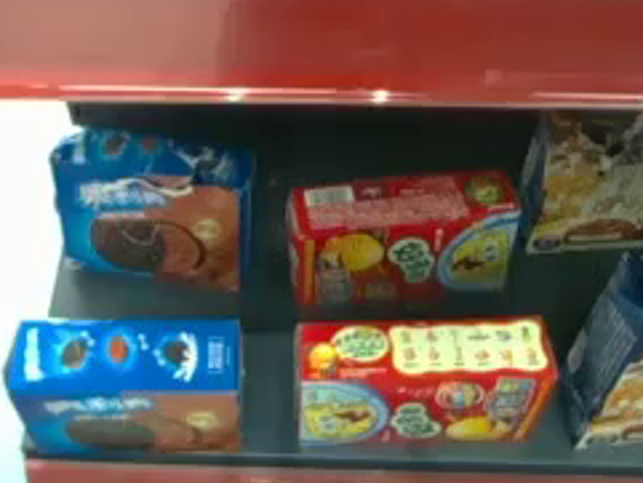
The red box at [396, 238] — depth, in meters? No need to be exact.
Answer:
0.55
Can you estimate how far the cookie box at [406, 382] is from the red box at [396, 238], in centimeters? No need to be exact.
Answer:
9
